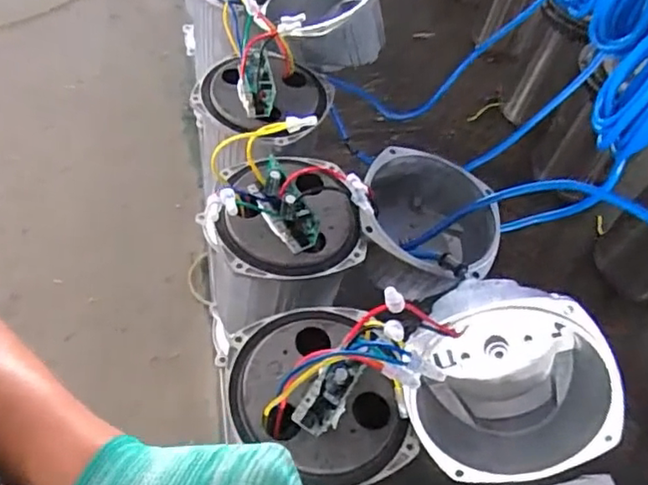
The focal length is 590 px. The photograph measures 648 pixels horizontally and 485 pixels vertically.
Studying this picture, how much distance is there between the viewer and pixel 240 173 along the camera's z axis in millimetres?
535

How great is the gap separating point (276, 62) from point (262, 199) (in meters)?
0.207

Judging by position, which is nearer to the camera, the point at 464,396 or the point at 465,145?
the point at 464,396

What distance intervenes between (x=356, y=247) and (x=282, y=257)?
0.213ft

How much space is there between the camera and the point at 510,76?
3.286ft

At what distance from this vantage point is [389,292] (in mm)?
362

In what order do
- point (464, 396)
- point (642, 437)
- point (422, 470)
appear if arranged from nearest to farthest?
point (464, 396)
point (642, 437)
point (422, 470)

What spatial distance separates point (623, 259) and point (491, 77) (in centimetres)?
39.4

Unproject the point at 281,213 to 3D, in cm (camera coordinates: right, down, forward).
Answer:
(-3.8, -2.6, 51.0)

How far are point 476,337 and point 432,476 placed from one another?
43.3 centimetres

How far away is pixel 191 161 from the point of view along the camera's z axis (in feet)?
6.619

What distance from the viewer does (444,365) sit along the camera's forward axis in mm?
476

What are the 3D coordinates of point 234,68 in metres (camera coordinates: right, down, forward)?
(-0.097, -0.186, 0.618)

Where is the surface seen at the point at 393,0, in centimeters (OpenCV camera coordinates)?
(16.1, -57.4, 137.9)

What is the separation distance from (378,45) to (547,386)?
15.46 inches

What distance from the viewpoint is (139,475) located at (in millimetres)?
277

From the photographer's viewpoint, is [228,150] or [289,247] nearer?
[289,247]

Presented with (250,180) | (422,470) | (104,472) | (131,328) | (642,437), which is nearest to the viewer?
(104,472)

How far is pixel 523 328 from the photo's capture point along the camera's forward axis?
1.504 ft

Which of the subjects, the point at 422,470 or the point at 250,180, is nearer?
the point at 250,180

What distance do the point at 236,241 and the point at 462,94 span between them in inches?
27.03

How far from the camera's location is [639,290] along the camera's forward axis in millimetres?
805

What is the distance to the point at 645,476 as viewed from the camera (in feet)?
2.370
